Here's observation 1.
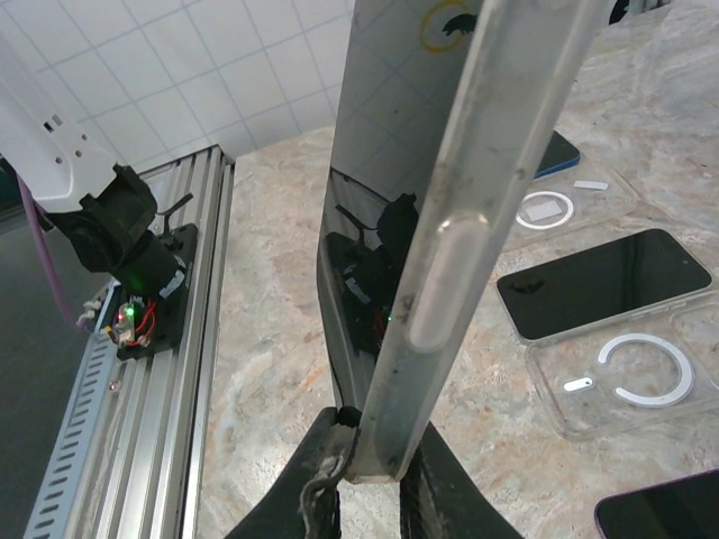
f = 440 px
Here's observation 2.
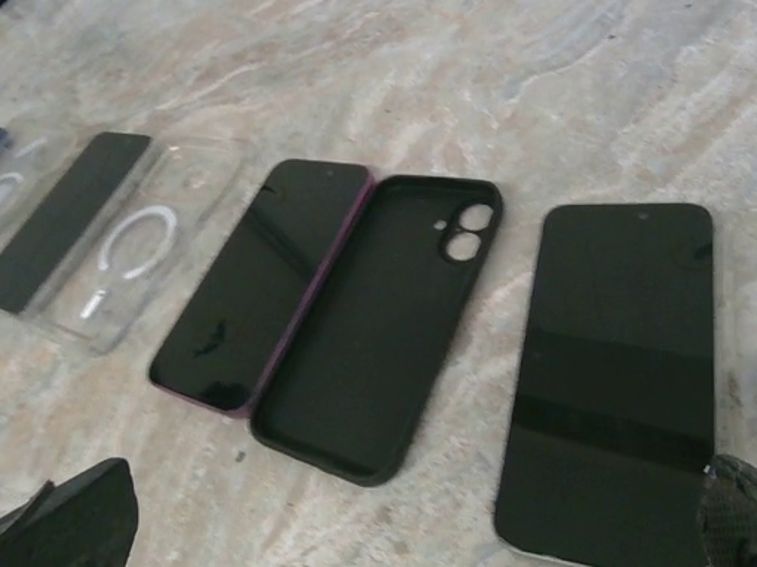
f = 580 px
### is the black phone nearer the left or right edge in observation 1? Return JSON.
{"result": "right"}

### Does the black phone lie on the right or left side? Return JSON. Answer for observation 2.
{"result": "left"}

